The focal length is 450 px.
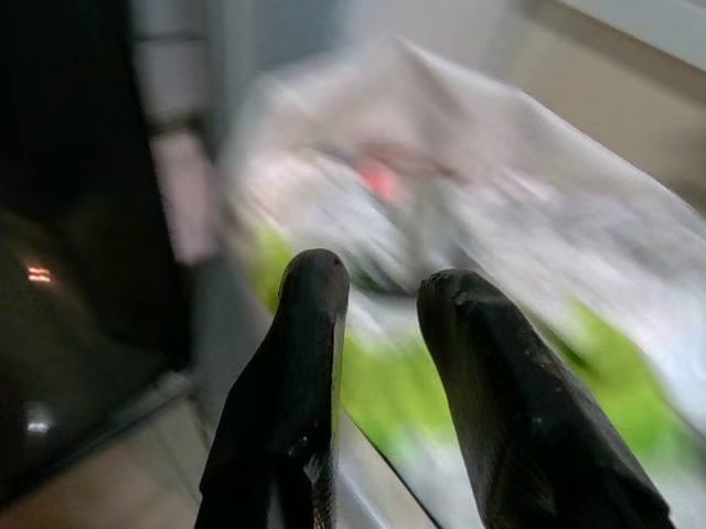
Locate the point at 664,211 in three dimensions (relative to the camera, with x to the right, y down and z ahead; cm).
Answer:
(25.5, -3.8, 35.5)

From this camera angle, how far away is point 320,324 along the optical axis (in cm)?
7.2

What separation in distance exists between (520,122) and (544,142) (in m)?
0.027

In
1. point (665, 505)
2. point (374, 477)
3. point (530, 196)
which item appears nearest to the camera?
point (665, 505)

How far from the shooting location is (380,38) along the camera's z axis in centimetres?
34.7

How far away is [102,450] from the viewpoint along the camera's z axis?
878 mm

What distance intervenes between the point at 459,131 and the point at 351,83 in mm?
127

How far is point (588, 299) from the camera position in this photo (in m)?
0.273

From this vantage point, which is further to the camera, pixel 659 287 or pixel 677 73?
pixel 677 73

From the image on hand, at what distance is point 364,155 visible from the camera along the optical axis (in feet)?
1.153

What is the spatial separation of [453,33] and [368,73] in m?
0.152

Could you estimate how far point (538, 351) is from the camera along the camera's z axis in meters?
0.068

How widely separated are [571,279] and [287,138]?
0.666ft

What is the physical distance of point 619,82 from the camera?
0.423 meters

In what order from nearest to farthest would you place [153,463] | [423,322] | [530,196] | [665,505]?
[665,505], [423,322], [530,196], [153,463]

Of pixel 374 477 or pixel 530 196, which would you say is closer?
pixel 374 477

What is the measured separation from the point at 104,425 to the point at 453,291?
1.004m

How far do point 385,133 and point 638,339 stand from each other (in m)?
0.228

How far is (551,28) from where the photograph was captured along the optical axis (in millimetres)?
452

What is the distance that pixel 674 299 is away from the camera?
0.918 feet

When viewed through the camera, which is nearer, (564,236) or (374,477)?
(374,477)

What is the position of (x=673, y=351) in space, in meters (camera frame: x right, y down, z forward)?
(0.191, 0.055, 0.259)

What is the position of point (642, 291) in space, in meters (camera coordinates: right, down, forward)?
(0.188, 0.022, 0.282)
